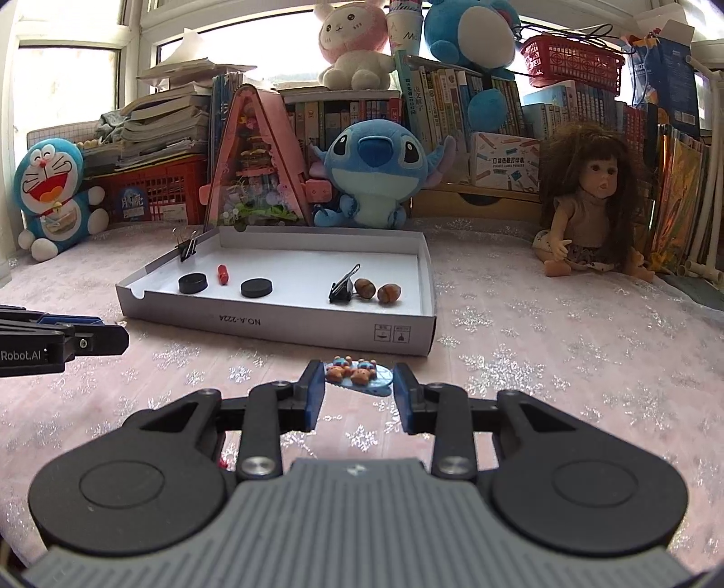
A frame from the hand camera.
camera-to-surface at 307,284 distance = 36 cm
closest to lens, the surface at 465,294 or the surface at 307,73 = The surface at 465,294
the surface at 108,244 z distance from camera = 50 cm
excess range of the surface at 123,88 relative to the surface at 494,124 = 15 cm
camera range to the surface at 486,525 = 4 cm
